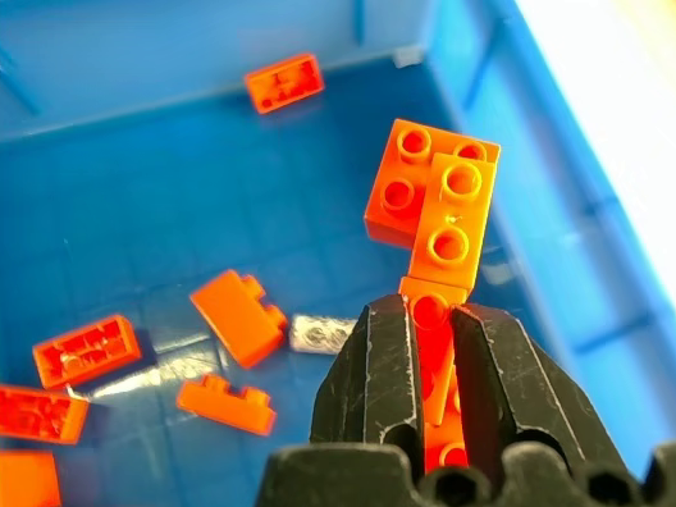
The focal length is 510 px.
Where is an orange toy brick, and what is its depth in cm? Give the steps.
Location: (282, 83)
Endpoints: (250, 96), (319, 69)
Size in pixels = sqrt((319 - 250)^2 + (96 - 69)^2) = 74 px
True size: about 3.3 cm
Distance = focal length * true size / size in pixels = 510 * 3.3 / 74 = 22.7 cm
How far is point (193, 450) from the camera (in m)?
0.175
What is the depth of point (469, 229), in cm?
12.3
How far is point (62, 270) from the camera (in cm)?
19.4
